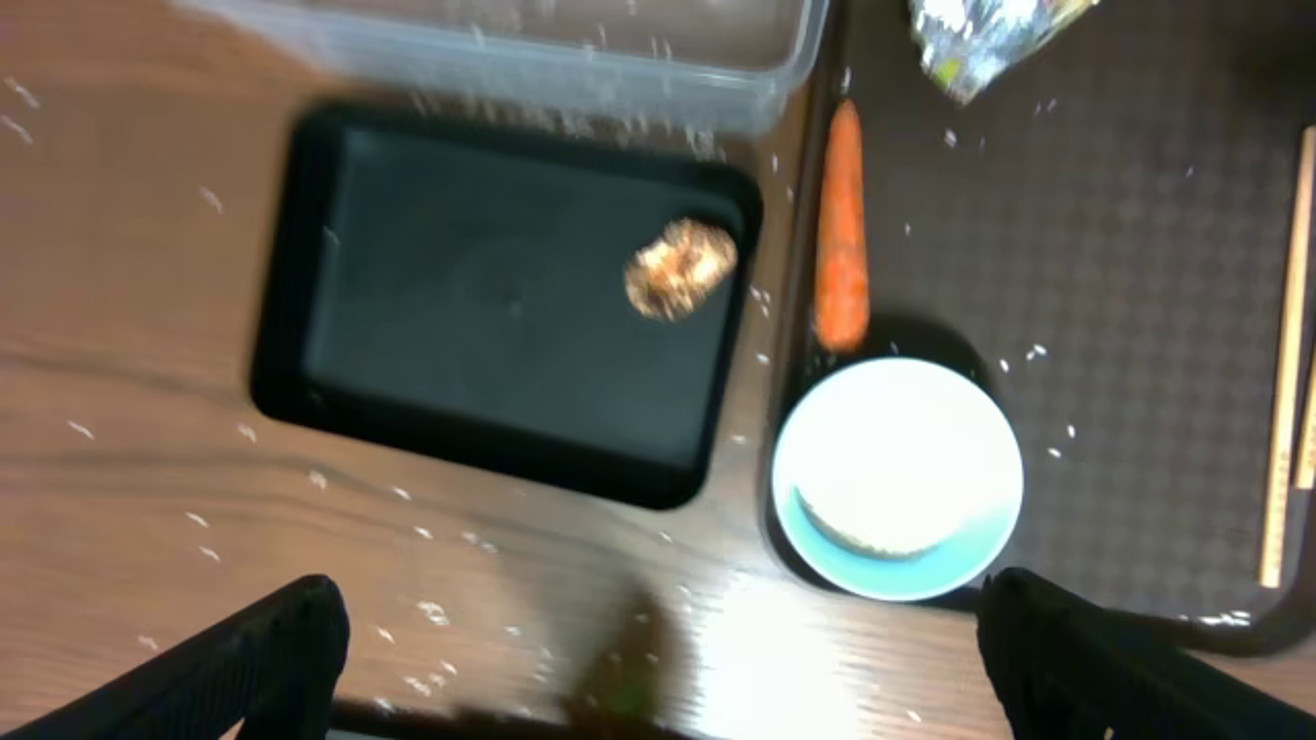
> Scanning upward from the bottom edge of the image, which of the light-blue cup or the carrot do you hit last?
the carrot
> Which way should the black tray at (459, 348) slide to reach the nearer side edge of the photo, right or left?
left
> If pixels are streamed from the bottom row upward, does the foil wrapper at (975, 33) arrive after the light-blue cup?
yes
